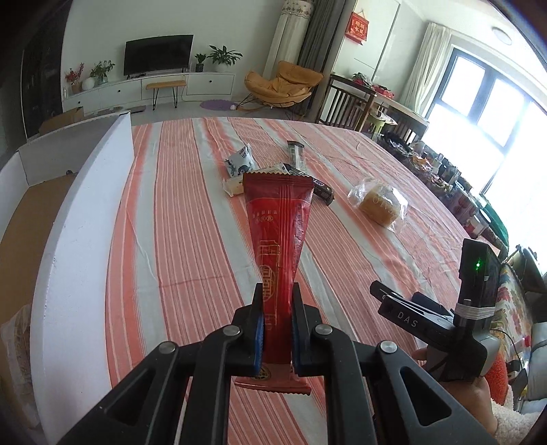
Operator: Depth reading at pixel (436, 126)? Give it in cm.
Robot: 217.2 centimetres.
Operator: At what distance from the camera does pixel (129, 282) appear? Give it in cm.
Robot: 18.3 centimetres.
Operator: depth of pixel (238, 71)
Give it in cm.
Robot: 209.7 centimetres.
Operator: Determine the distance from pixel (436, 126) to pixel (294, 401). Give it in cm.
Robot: 360.4 centimetres.
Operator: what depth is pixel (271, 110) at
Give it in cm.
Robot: 223.0 centimetres.
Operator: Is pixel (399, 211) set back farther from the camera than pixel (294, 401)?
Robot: Yes.
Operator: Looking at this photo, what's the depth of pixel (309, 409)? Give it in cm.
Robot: 14.4 centimetres.
